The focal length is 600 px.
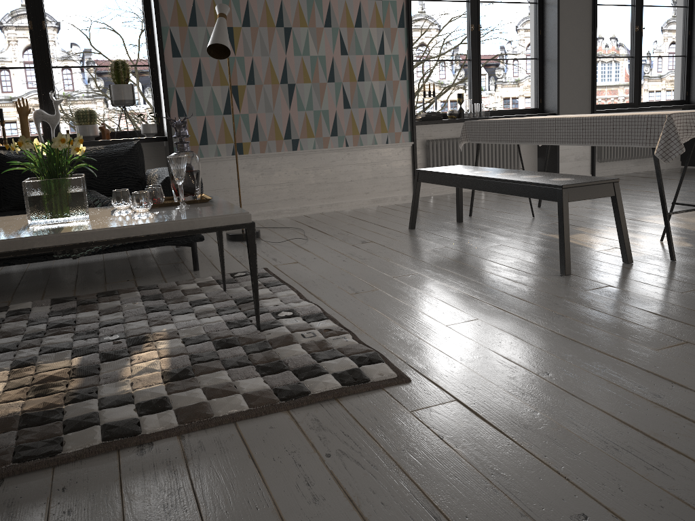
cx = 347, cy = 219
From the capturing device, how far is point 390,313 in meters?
2.62

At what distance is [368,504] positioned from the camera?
1.33m

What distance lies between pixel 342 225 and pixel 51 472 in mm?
3478

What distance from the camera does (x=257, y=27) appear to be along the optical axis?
17.1ft

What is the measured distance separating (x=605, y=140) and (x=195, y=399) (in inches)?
109

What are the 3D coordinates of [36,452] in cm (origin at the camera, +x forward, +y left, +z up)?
(159, 83, -62)

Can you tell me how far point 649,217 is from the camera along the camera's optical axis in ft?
14.7

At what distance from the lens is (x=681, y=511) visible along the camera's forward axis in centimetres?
125

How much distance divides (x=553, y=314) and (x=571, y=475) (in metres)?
1.17

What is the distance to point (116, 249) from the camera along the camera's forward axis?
133 inches

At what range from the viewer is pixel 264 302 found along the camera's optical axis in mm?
2815

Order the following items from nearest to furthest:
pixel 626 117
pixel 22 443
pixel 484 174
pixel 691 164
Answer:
1. pixel 22 443
2. pixel 626 117
3. pixel 484 174
4. pixel 691 164

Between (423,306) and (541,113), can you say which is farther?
(541,113)

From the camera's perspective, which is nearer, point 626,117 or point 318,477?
point 318,477

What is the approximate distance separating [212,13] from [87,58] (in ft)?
102

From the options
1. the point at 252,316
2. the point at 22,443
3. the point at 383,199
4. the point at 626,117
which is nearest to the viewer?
the point at 22,443

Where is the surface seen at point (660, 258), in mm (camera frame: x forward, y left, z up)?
(3285, -1713, -215)

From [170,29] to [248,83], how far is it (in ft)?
2.50

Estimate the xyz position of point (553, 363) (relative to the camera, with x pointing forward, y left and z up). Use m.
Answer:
(2.02, -0.69, -0.48)

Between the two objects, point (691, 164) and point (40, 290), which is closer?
point (40, 290)

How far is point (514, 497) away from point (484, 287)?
166 cm

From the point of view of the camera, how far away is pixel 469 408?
68.5 inches

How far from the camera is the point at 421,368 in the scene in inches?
79.9
